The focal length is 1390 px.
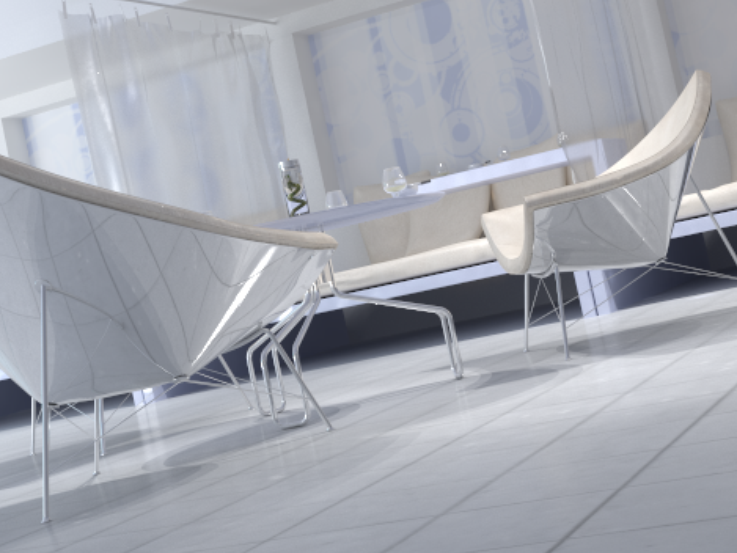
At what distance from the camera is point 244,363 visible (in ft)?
23.8

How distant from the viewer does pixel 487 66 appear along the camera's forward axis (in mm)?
8034

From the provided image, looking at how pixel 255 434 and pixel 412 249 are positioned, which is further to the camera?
pixel 412 249

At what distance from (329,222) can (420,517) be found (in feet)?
6.70

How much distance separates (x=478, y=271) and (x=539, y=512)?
13.3 feet

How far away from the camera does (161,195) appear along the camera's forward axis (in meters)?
6.95

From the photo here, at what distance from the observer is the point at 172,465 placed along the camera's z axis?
3.43 meters

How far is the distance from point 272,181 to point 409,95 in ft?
3.30

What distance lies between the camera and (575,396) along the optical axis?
2.94 m

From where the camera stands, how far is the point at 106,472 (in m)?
3.65

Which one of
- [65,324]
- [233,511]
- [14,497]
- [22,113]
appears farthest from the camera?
[22,113]

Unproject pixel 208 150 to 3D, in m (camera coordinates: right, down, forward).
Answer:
(-0.85, -0.68, 7.50)

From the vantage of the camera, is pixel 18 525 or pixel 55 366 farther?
pixel 55 366

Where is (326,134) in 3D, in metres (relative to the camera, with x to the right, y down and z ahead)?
(-0.26, -0.87, 8.49)

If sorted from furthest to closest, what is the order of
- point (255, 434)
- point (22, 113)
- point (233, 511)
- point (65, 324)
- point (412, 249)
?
point (22, 113) → point (412, 249) → point (255, 434) → point (65, 324) → point (233, 511)

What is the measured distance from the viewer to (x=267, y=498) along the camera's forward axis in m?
2.47

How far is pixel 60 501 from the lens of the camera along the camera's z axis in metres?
3.19

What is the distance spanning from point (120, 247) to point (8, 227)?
0.75 ft

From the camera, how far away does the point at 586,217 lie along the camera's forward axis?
12.5 ft

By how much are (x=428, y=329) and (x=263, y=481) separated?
5.20m

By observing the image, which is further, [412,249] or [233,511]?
[412,249]

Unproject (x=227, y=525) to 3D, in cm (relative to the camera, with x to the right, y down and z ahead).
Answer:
(-22, 39, 227)

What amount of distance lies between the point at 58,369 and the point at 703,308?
7.78 feet
